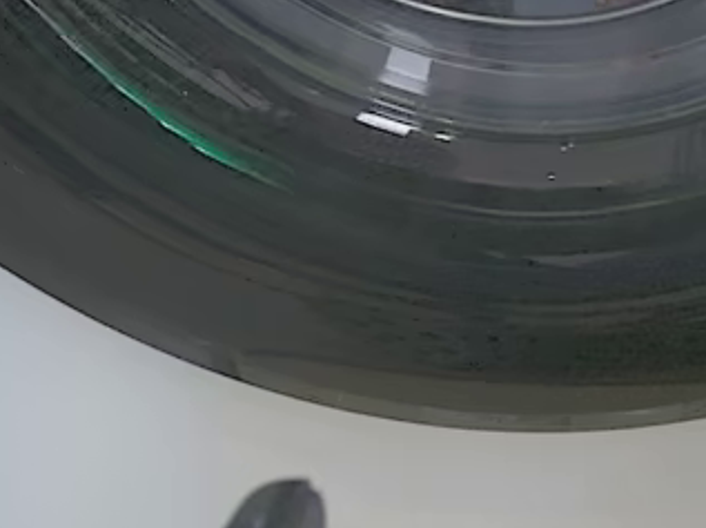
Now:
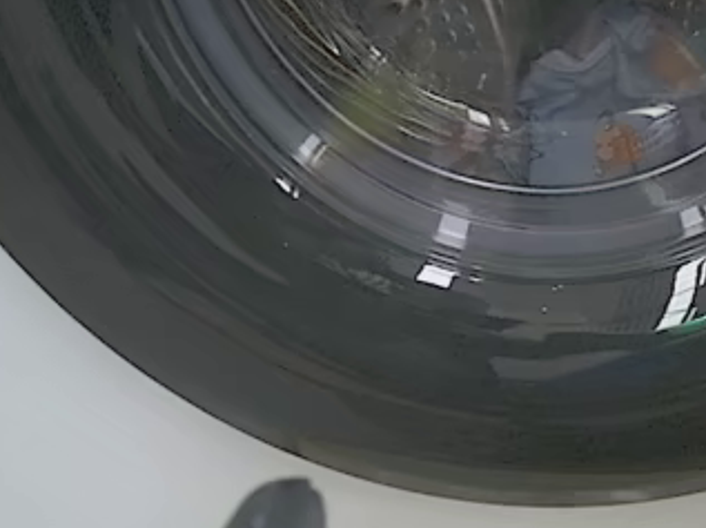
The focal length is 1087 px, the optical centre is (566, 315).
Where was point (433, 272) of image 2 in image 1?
[383, 124]
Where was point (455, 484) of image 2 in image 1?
[430, 409]
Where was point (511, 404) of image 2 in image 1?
[498, 308]
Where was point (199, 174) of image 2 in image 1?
[63, 8]
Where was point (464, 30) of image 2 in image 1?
out of view
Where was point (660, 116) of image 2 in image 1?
out of view
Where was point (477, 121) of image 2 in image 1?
out of view
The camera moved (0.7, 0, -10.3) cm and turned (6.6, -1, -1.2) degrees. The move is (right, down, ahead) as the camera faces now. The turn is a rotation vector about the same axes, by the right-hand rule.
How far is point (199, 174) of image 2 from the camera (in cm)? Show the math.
Match in image 1: (63, 8)
Lens distortion: small
With the camera's turn undone = (63, 8) rotated by (-6.6, 1, 1.2) degrees = (103, 131)
Disparity in x = 103 - 199 = -96 px
Pixels from centre = 103 - 566 = -463 px
Depth = (focal length * move right - pixels from centre * move ahead) / disparity = (1087 * 0.7 - (-463) * (-10.3)) / (-96) = (760.9 - 4768.9) / (-96) = -4008 / (-96) = 41.8 cm
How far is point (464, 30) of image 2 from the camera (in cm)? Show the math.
Match in image 1: out of view, so can't triangulate
Depth ~ 42.6 cm
